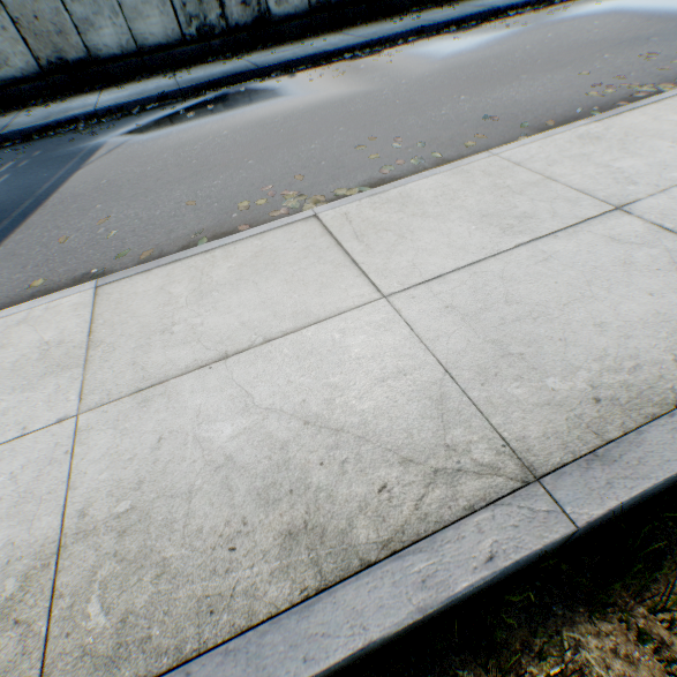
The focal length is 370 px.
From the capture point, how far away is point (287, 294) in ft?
8.28

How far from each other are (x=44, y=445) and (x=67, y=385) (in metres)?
0.41

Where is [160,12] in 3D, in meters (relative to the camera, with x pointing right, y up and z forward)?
(-4.57, 8.42, 9.83)

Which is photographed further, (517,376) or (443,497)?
(517,376)

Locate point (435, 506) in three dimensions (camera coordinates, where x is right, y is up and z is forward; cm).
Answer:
(38, -66, 142)

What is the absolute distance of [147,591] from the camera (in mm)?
1371

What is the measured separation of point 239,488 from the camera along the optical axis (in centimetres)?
160

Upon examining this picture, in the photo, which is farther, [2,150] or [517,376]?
[2,150]

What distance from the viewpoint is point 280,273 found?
271 cm

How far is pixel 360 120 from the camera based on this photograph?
5.61 m

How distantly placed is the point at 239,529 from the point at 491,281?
1.94 metres

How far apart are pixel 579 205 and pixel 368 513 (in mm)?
2704

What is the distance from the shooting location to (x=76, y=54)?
32.0 feet

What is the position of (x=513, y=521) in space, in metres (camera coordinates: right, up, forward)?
(0.65, -0.68, 1.34)

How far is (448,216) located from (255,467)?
7.71 ft

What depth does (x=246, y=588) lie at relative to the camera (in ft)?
4.34

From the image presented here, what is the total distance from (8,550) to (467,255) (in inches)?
113

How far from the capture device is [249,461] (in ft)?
5.52

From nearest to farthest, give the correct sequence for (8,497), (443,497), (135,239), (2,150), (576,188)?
1. (443,497)
2. (8,497)
3. (576,188)
4. (135,239)
5. (2,150)

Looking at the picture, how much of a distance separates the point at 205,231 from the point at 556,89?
5.27 m

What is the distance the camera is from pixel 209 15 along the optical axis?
10.2 m

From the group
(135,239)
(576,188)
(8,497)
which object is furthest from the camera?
(135,239)

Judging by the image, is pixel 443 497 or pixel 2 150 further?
pixel 2 150
